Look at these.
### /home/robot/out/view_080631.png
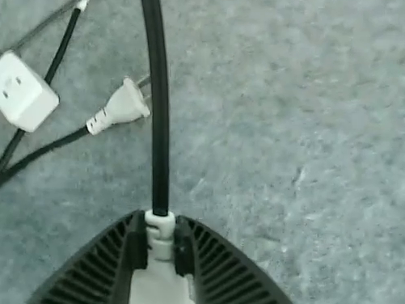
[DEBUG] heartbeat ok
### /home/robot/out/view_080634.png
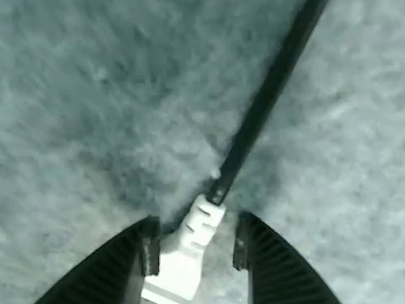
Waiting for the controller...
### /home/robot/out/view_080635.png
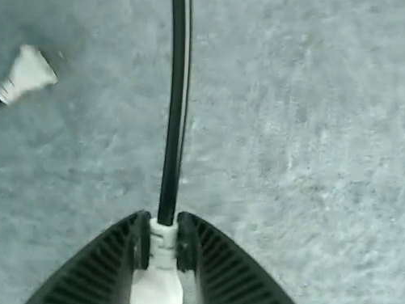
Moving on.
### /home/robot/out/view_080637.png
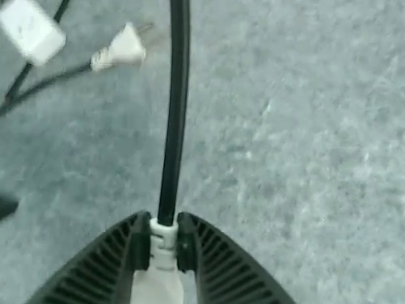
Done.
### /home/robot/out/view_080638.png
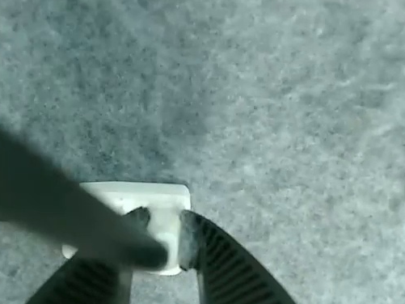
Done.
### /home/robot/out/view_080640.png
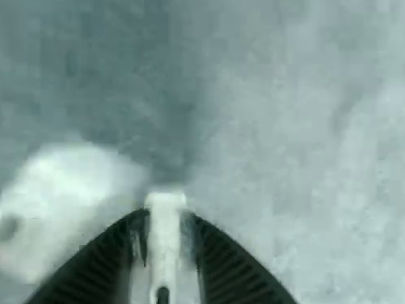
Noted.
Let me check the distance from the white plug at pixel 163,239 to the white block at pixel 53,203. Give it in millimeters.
43 millimetres
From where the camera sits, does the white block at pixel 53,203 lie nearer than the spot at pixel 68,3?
no
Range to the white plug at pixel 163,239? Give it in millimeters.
118 millimetres
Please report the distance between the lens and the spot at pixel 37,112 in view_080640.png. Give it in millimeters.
116 millimetres
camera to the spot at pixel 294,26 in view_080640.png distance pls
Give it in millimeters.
108 millimetres
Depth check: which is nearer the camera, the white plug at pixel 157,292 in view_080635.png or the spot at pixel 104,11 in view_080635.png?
the white plug at pixel 157,292 in view_080635.png
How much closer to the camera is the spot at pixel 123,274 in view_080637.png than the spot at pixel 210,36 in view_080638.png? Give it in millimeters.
49 millimetres
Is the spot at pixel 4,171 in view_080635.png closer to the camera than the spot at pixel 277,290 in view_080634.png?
no
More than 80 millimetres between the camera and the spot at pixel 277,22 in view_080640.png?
yes
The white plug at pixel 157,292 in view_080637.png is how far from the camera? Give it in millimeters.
125 millimetres
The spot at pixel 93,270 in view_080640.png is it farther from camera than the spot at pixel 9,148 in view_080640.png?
no
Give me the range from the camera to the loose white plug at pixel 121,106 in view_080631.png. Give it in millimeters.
216 millimetres
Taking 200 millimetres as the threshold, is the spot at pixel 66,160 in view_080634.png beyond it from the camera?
no
